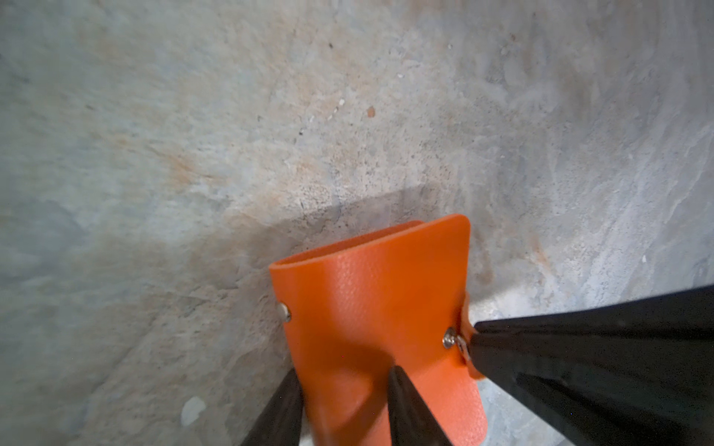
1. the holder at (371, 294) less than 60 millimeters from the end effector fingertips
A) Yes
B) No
A)
